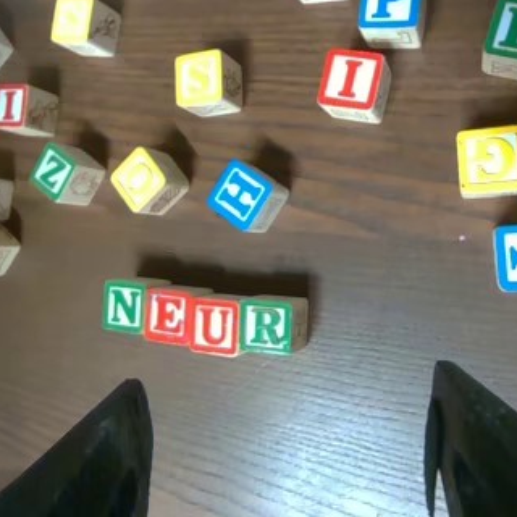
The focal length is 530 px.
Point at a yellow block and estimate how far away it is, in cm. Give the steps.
Location: (493, 147)
Edges: (489, 128), (496, 194)
Span in pixels = sqrt((496 - 489)^2 + (194 - 128)^2) = 66 px
Physical span ≈ 3.1 cm
Distance = focal length * physical span / span in pixels = 530 * 3.1 / 66 = 24.9 cm
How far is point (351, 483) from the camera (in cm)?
29.2
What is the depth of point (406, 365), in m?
0.285
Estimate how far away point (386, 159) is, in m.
0.294
